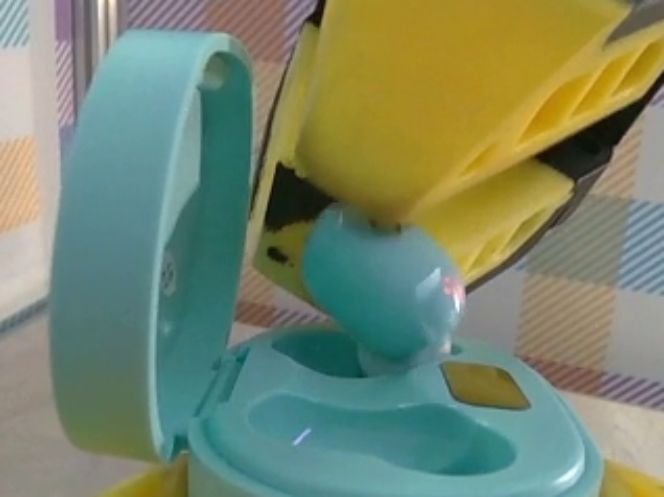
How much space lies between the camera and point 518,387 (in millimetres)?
87

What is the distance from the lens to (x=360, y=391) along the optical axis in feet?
0.283

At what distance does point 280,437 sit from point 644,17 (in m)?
0.062

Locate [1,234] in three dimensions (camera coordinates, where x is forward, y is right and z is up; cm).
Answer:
(81.1, -31.7, 1.4)

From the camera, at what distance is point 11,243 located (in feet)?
2.710

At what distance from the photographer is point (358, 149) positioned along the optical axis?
9.1cm

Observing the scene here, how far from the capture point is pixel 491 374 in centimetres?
9.0

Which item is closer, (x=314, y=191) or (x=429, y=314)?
(x=429, y=314)

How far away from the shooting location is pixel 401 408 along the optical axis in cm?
8.2

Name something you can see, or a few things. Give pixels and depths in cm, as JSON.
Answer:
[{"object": "lid", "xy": [140, 245], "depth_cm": 6.5}, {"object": "teal earbud", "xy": [376, 287], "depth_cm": 9.2}]

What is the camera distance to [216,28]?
833 millimetres

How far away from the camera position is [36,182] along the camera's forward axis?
84.6 centimetres

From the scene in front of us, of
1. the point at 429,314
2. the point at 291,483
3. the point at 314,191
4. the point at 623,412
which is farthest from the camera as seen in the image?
the point at 623,412

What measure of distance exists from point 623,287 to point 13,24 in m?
0.626

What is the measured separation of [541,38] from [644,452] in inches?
24.73

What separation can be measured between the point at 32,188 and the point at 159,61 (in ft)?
2.711

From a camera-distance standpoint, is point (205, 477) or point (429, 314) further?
point (429, 314)

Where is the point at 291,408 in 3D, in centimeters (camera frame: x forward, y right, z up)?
(8.2, -0.4, -1.6)
